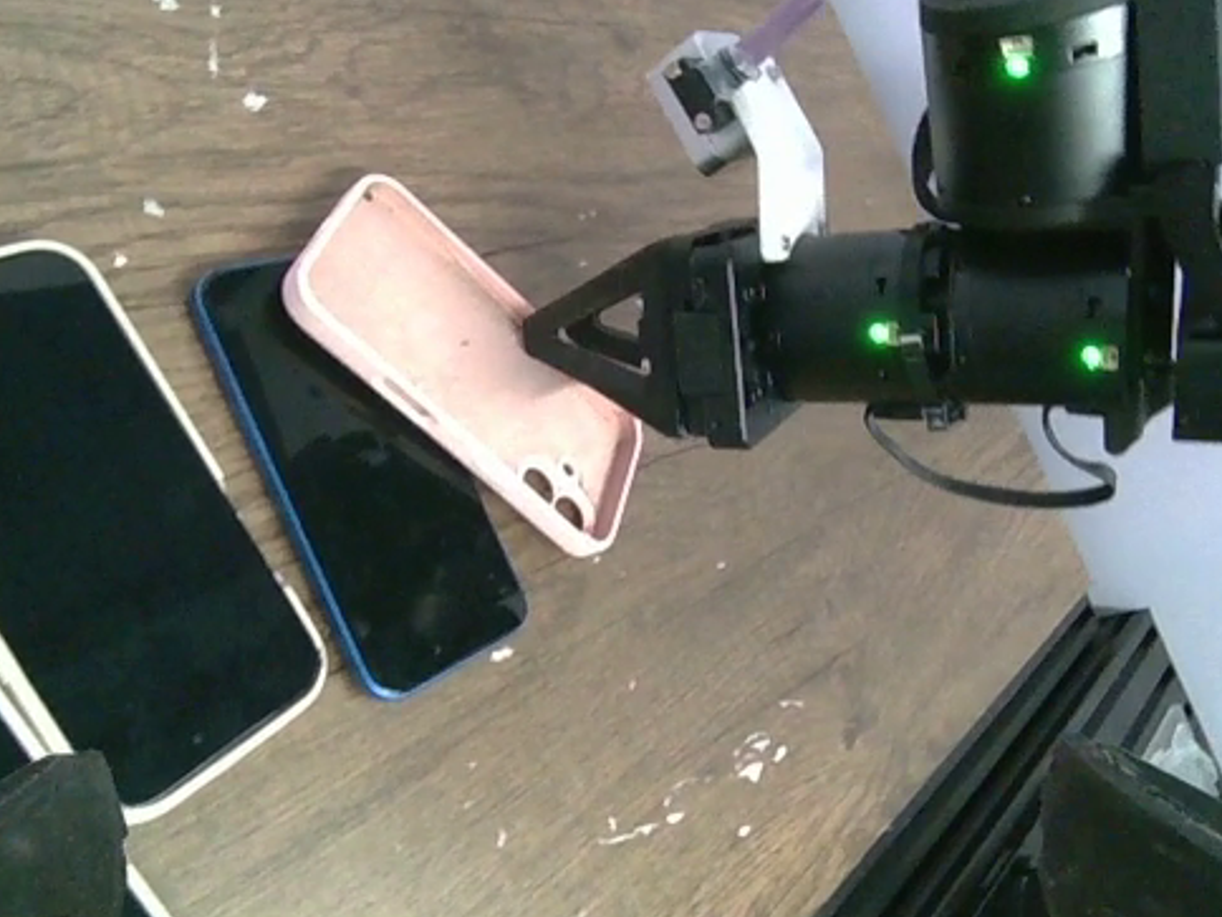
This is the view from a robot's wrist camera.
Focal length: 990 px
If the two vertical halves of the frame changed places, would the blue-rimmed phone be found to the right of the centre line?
Yes
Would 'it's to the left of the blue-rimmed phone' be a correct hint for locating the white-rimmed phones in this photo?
Yes
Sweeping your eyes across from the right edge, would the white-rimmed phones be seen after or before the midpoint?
After
